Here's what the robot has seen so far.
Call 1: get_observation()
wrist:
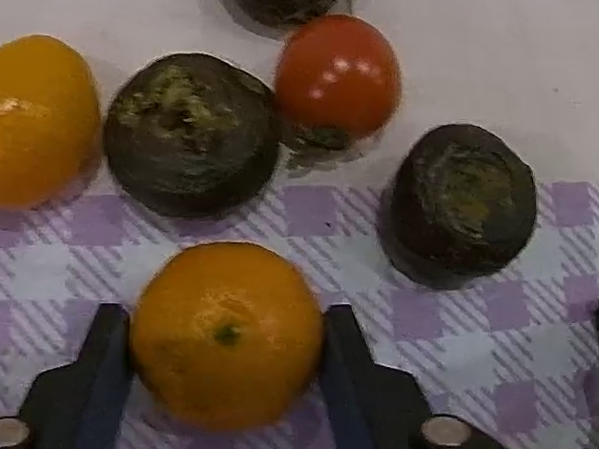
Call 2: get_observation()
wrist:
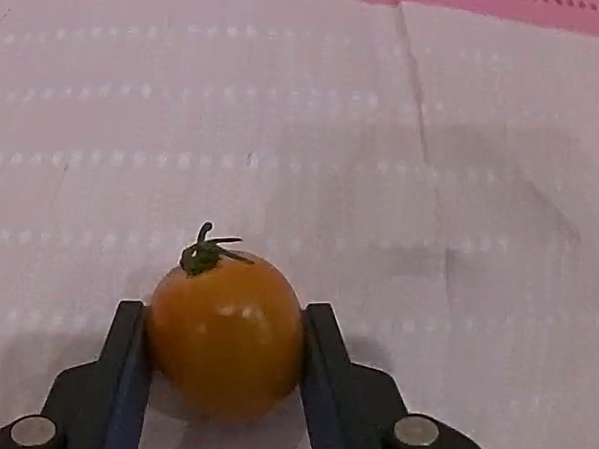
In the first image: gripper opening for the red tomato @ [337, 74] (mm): 30
